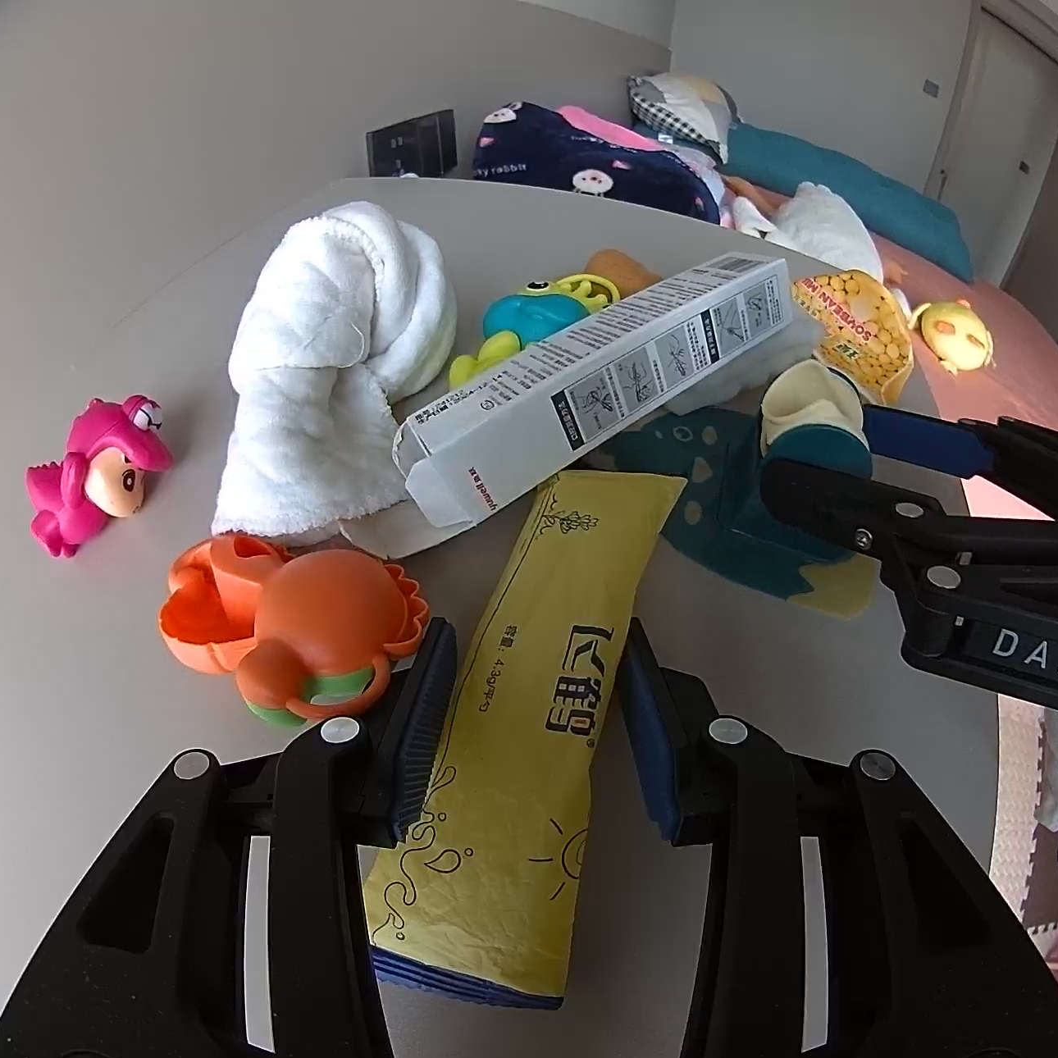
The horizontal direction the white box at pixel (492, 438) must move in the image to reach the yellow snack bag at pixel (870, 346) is right.
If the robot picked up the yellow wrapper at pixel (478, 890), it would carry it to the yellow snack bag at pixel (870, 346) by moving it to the right in the frame.
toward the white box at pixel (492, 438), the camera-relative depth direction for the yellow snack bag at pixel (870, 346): closer
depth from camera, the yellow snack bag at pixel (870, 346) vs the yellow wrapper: farther
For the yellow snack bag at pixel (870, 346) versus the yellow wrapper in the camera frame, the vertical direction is up.
